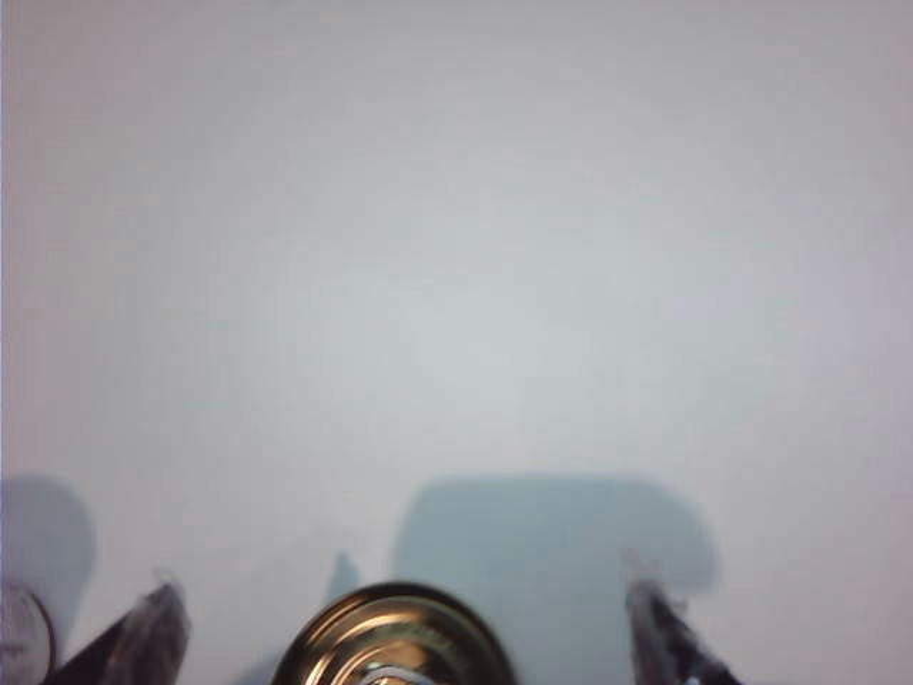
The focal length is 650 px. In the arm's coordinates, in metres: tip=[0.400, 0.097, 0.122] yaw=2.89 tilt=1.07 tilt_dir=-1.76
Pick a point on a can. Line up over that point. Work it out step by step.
Can: pixel (391, 634)
Where the gripper would land: (451, 632)
Gap right in the picture ≈ -0.012 m
Gap up in the picture ≈ 0.000 m
Picture right, in the arm's axes = (cos(yaw), sin(yaw)) = (cos(2.89), sin(2.89)) = (-0.969, 0.249)
Picture up, in the arm's axes = (-sin(yaw), cos(yaw)) = (-0.249, -0.969)
Move = gap right × picture right + gap up × picture up = -0.012 × (-0.969, 0.249) + 0.000 × (-0.249, -0.969) = (0.012, -0.003) m
New position = tip + move = (0.400, 0.097) + (0.012, -0.003) = (0.412, 0.094) m
Length of the move = √(0.012² + (-0.003)²) = 0.012 m
Lined up before moving (within 0.02 m)? 0.012 < 0.02, so yes
